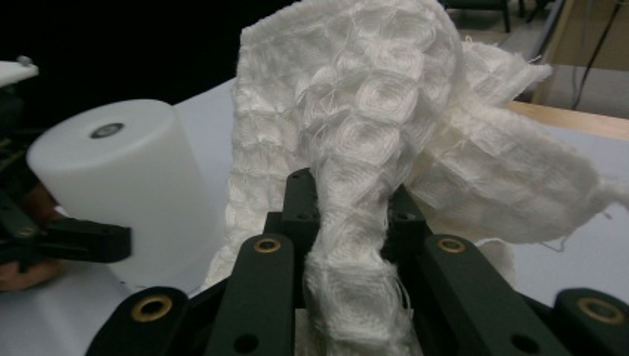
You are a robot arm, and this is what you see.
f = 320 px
Input: What is the depth value of point 622,258 (mm)?
Output: 216
Input: What is the depth value of point 238,278 (mm)?
Output: 61
Input: What is the depth value of point 512,297 (mm)?
Output: 56
Input: What is the depth value of point 83,138 (mm)?
Output: 185
Input: What is the depth value of point 218,178 (mm)?
Output: 343
